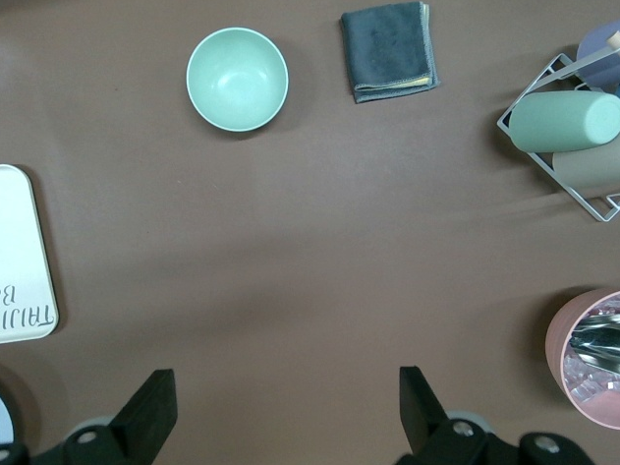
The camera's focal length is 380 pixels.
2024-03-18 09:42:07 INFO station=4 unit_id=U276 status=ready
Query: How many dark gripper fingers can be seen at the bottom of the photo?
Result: Two
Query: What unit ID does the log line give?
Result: U276
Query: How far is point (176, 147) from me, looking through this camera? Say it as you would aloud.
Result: Five hundred sixty-five millimetres.
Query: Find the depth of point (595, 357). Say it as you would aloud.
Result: Five hundred thirty millimetres.
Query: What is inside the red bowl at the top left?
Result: The bowl is mint green, not red, and it's empty.
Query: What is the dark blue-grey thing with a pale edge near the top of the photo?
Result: It is a folded cloth.
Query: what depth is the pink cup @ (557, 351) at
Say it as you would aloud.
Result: Five hundred fourteen millimetres.
